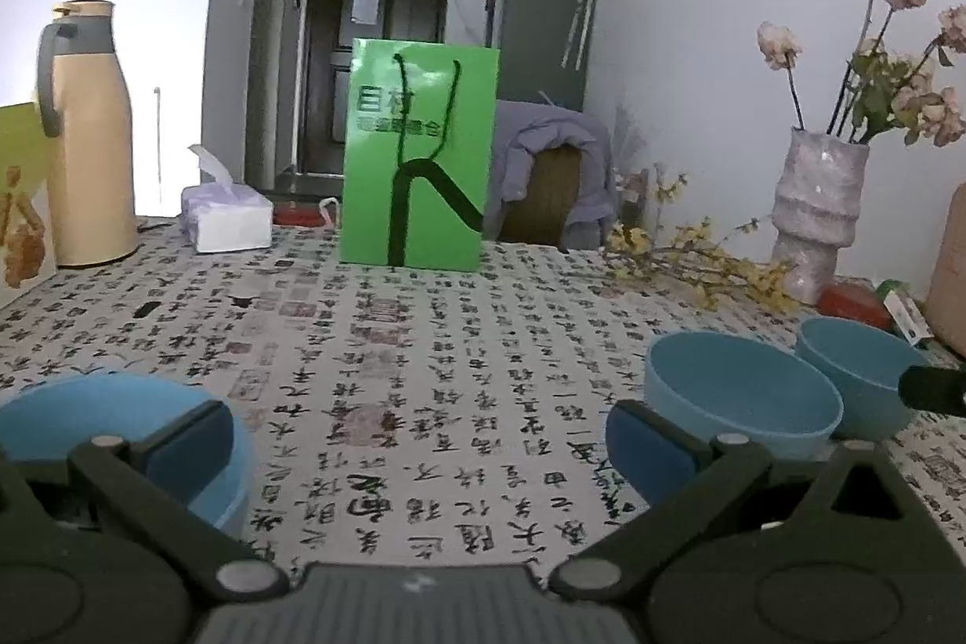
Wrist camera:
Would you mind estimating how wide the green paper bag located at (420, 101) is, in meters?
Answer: Approximately 0.176 meters
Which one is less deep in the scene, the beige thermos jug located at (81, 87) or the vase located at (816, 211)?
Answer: The beige thermos jug
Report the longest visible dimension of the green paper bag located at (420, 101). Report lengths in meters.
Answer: Approximately 0.276 meters
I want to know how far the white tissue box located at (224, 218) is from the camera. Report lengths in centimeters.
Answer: Approximately 71.4 centimeters
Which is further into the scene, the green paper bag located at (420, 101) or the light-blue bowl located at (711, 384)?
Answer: The green paper bag
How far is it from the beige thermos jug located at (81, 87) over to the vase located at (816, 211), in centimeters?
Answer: Approximately 96.0 centimeters
